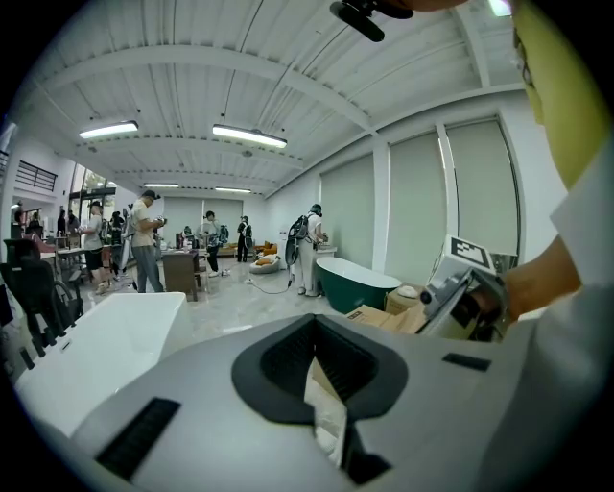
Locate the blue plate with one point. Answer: I'd need a view that shows the blue plate, and this one doesn't.
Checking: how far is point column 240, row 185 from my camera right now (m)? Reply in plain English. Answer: The z-distance from the camera to point column 240, row 185 is 4.32 metres.
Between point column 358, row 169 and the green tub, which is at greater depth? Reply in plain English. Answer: Of the pair point column 358, row 169 and the green tub, the one farther out is point column 358, row 169.
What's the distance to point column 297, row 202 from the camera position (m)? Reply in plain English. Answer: Point column 297, row 202 has a depth from the camera of 4.01 metres.
